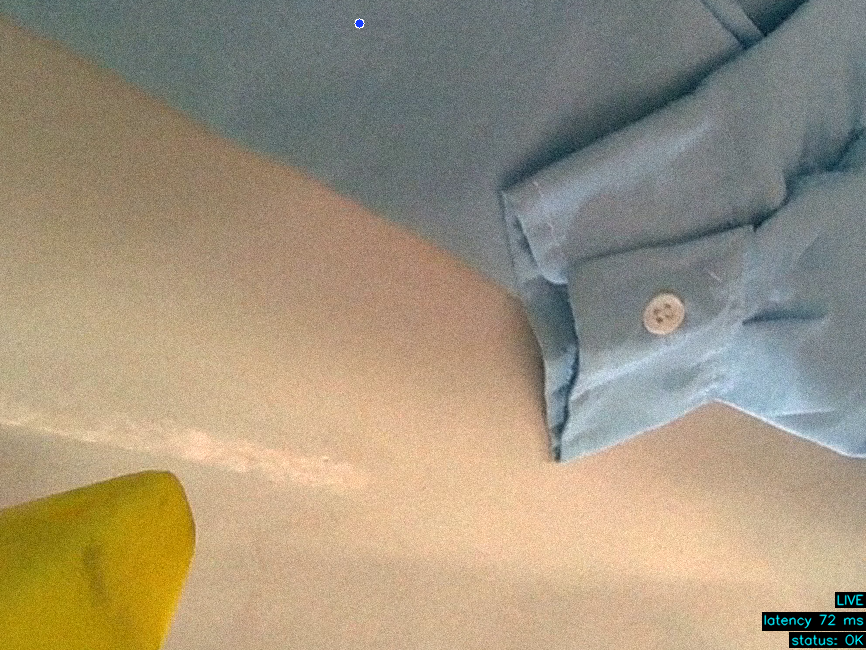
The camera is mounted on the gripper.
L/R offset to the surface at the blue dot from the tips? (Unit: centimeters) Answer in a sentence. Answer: In the left-right direction, the surface at the blue dot is displaced from the claw by 3.4 centimetres left.
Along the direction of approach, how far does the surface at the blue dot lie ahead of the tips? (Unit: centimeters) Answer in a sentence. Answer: Depth-wise, along the approach, the surface at the blue dot lies in front of the fingers by 7.3 centimetres.
